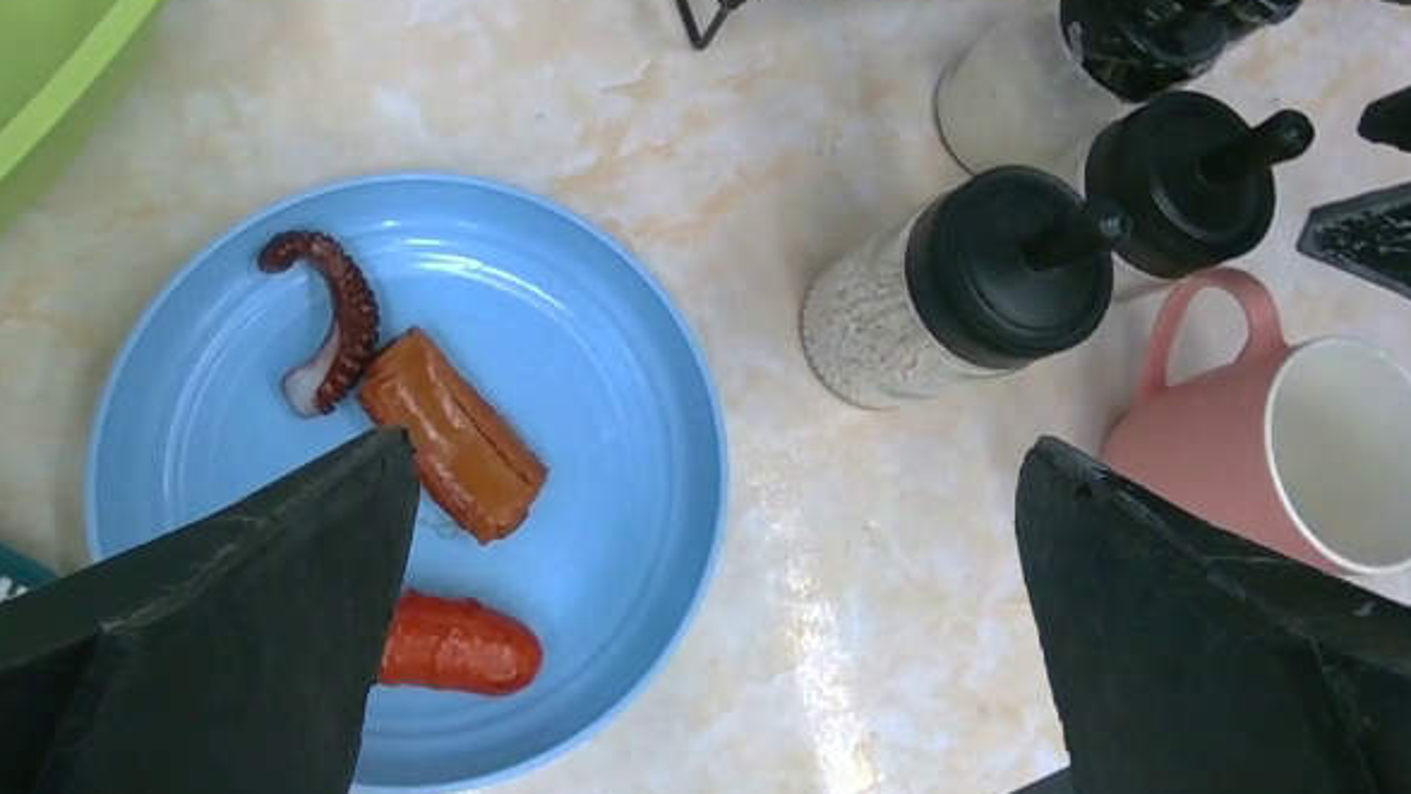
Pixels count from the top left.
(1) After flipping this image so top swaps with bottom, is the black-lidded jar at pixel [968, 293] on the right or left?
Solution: Right
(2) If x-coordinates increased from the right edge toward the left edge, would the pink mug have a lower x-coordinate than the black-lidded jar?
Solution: Yes
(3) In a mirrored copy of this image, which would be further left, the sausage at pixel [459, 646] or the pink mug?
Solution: The pink mug
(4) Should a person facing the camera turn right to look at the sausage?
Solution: Yes
